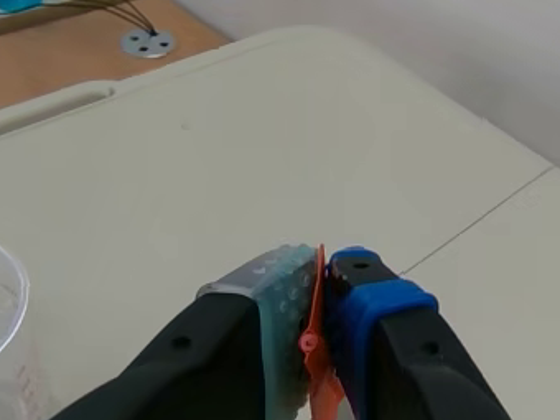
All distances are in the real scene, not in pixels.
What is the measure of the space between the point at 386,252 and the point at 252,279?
307mm

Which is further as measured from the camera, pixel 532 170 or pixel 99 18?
pixel 99 18

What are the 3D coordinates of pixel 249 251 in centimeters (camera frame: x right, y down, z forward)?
(-1.8, 2.6, 40.7)

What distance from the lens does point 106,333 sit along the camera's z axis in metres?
0.360

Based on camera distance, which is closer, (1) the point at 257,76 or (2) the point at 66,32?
(1) the point at 257,76

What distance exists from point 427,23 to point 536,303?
0.413m

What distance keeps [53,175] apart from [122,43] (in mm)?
572

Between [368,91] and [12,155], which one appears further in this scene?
[368,91]

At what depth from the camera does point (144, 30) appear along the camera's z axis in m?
1.001

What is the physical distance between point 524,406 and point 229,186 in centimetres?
23.7

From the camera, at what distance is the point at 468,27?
659 millimetres

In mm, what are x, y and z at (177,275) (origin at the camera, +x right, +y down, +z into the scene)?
(-59, 39, 391)

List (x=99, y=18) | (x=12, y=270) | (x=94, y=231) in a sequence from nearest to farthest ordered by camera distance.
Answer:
(x=12, y=270), (x=94, y=231), (x=99, y=18)

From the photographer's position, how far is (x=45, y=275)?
38.8 centimetres

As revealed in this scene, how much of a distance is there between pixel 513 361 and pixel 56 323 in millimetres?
252

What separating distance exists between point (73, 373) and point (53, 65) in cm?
66.9

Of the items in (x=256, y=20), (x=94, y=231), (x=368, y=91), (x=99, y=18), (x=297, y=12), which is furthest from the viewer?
(x=99, y=18)

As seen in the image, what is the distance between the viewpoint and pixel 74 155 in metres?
0.460

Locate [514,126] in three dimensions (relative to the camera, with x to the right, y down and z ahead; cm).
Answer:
(24.8, -9.0, 66.2)

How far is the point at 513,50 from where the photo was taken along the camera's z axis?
627mm

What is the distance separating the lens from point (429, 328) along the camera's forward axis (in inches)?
3.66

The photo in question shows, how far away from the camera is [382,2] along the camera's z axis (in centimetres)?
73.9

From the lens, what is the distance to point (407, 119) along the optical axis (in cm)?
51.1
